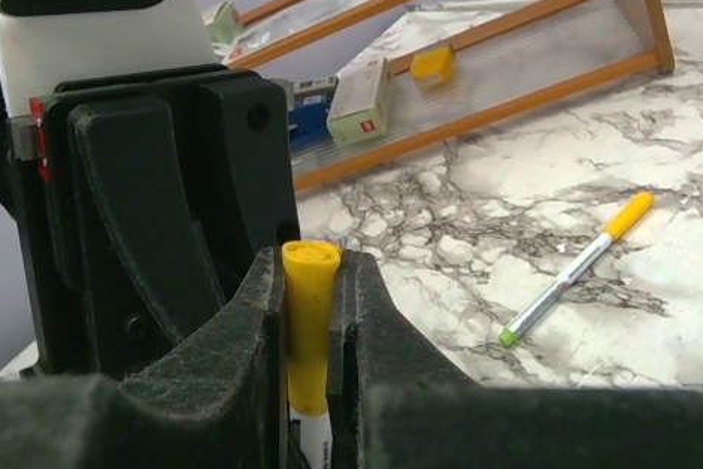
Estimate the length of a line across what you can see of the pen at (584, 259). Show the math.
True span ≈ 13.9 cm
Edge pixels: (501, 343), (650, 194)
Apparent span = √((650 - 501)² + (343 - 194)²) = 211 px
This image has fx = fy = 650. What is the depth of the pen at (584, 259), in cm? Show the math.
Distance = focal length × true span / apparent span = 650 × 13.9 / 211 = 42.8 cm
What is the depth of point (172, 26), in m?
0.17
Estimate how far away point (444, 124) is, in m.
0.60
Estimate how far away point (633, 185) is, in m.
0.44
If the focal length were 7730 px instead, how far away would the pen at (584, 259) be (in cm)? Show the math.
Distance = focal length × true span / apparent span = 7730 × 13.9 / 211 = 509.2 cm
